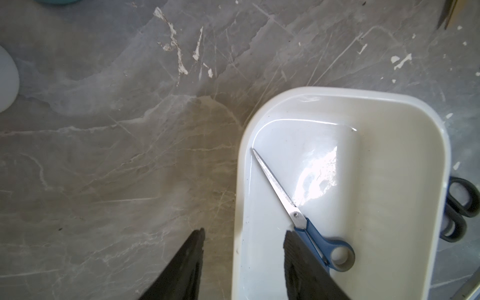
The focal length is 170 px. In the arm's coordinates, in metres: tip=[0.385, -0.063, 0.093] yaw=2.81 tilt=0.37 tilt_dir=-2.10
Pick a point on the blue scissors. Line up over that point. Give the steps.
Blue scissors: at (305, 229)
Going straight down, the gripper lands at: (235, 185)
Gap right in the image: about 0.081 m
Gap up in the image: about -0.050 m
Image right, in the arm's axes = (cos(yaw), sin(yaw)) = (cos(2.81), sin(2.81)) = (-0.946, 0.326)
Image up, in the arm's axes = (-sin(yaw), cos(yaw)) = (-0.326, -0.946)
Move = gap right * image right + gap up * image up = 0.081 * (-0.946, 0.326) + (-0.050) * (-0.326, -0.946) = (-0.060, 0.074) m
Target = tip + move = (0.385, -0.063) + (-0.060, 0.074) = (0.325, 0.011) m
Length of the move = sqrt((-0.060)^2 + 0.074^2) = 0.095 m
Lined up to begin with (within 0.02 m)? 0.095 >= 0.02, so no
